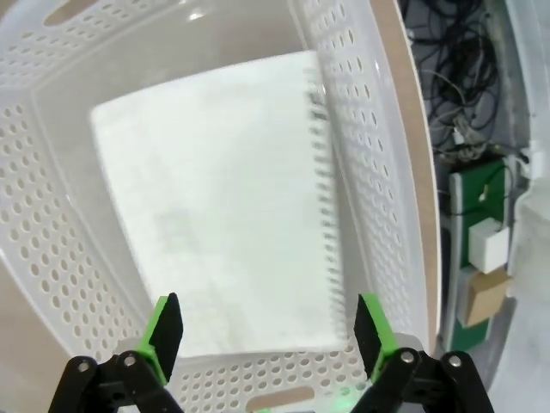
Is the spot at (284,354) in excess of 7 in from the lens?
yes
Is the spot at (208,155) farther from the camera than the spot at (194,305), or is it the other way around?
Probably the spot at (194,305).
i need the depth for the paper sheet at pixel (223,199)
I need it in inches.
Looks like 7.8 in.
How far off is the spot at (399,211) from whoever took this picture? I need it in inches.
It's about 5.3 in away.
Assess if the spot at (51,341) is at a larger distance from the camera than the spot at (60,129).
yes
